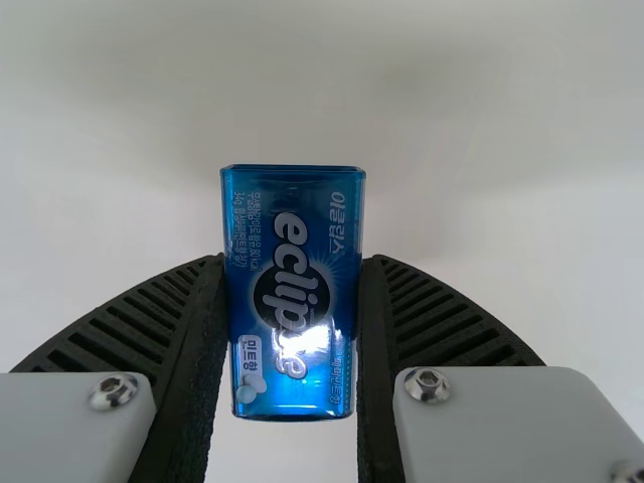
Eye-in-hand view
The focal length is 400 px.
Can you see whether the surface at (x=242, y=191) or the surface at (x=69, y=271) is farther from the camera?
The surface at (x=69, y=271).
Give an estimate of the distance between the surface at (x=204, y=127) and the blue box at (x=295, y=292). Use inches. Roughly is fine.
4 inches.
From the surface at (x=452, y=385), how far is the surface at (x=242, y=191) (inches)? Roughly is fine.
3 inches.
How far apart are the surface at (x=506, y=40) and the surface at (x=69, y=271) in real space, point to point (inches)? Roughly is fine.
9 inches.
